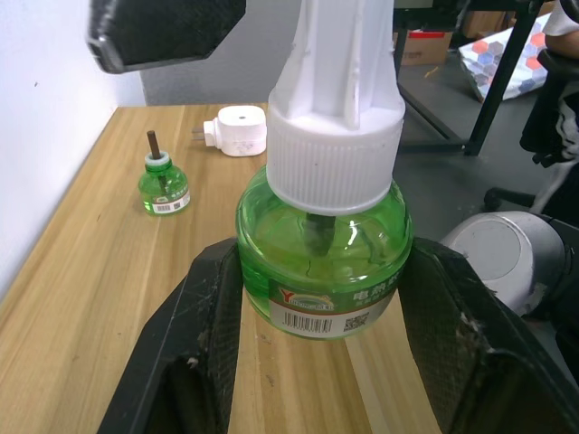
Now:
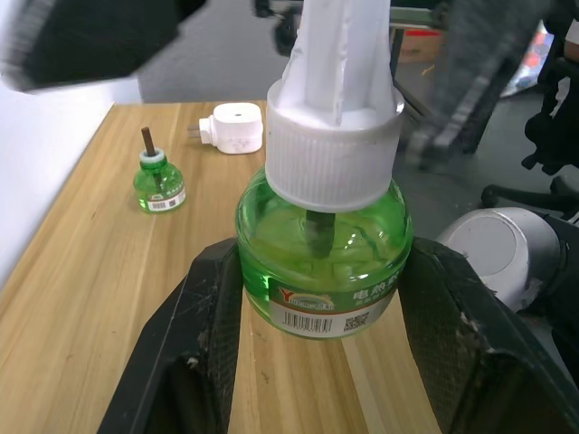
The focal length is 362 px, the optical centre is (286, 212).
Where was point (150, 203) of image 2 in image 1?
[155, 206]
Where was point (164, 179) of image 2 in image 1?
[168, 182]
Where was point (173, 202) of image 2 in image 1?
[177, 205]
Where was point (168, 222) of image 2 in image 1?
[173, 225]
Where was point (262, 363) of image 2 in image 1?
[267, 366]
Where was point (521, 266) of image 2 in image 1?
[526, 270]
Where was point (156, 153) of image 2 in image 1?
[161, 156]
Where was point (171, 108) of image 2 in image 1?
[176, 110]
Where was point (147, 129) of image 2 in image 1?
[152, 132]
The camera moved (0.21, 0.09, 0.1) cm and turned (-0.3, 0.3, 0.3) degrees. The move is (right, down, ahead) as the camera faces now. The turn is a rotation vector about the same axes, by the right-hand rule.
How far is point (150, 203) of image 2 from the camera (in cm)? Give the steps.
Same point in image 1: (155, 206)
Lens distortion: small
Corrected for the turn = (155, 206) rotated by (0.3, -0.3, -0.3) degrees = (153, 205)
Disparity in x = 153 - 150 = 3 px, too small to triangulate
Depth by eye: about 31.4 cm
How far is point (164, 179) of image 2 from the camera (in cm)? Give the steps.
Same point in image 1: (168, 182)
Lens distortion: small
Corrected for the turn = (168, 182) rotated by (0.3, -0.3, -0.3) degrees = (166, 181)
Disparity in x = 166 - 164 = 2 px, too small to triangulate
Depth by eye: about 31.3 cm
